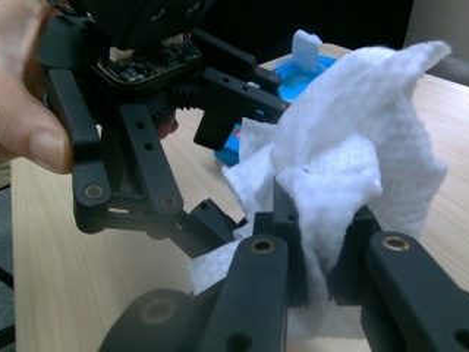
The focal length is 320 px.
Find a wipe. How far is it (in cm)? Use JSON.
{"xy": [345, 151], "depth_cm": 7.7}
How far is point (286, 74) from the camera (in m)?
0.393
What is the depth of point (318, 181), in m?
0.075
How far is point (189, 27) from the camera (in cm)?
14.2
